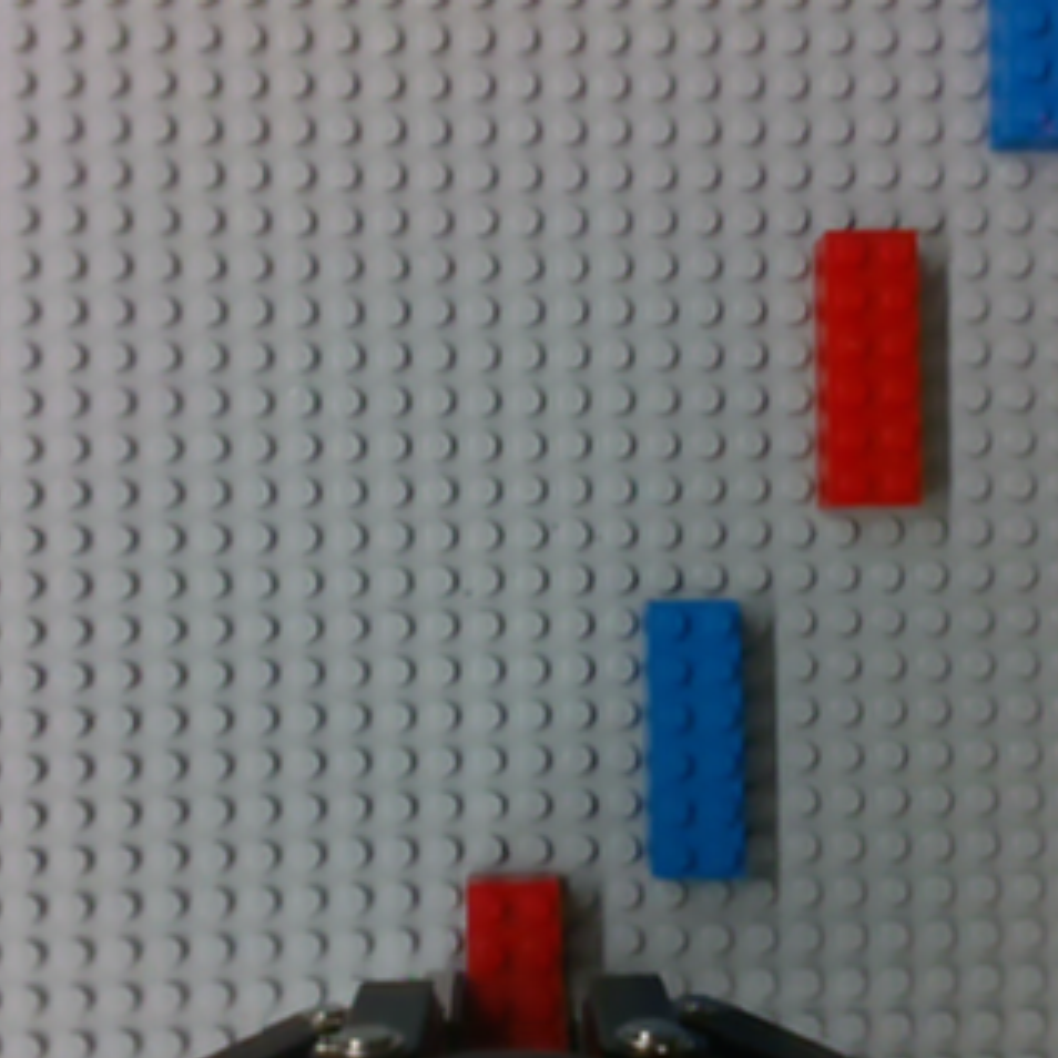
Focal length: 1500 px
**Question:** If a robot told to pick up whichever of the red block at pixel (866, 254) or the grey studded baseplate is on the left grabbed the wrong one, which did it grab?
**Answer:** The red block

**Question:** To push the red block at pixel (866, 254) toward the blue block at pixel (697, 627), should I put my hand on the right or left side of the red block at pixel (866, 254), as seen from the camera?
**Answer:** Right

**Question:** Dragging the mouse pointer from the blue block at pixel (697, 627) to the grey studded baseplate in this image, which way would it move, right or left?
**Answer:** Left

